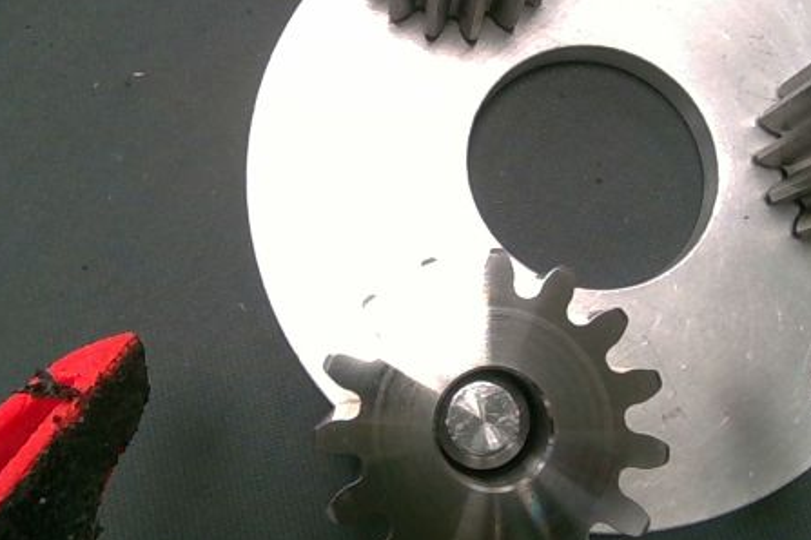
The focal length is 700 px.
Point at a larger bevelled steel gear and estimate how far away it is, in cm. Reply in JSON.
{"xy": [494, 443], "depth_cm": 10.0}
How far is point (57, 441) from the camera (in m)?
0.07
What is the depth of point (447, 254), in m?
0.14
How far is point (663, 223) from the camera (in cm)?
14.3
